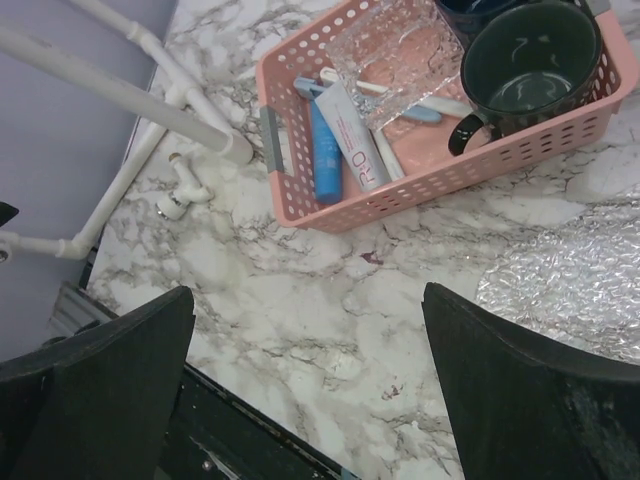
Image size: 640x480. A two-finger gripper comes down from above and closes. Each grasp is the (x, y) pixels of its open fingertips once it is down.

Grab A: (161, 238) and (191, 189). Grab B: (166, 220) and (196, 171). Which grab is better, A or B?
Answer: B

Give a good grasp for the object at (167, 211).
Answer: [[167, 220], [195, 169]]

